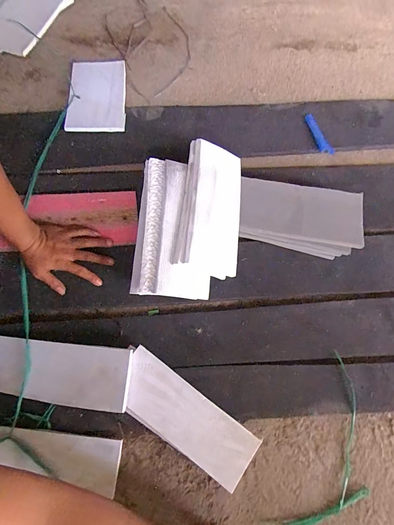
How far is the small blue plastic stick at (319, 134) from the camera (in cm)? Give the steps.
Edges: (306, 114), (331, 154)
Actual size ≈ 12.5 cm
Apparent size = √((331 − 306)² + (154 − 114)²) = 47 px
Focal length ≈ 300 px
Distance from the camera = focal length × actual size ÷ apparent size = 300 × 12.5 ÷ 47 = 79.8 cm
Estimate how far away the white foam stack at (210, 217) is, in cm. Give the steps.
Edges: (223, 148), (204, 272)
Actual size ≈ 26.5 cm
Apparent size = √((223 − 204)² + (272 − 148)²) = 125 px
Distance from the camera = focal length × actual size ÷ apparent size = 300 × 26.5 ÷ 125 = 63.6 cm
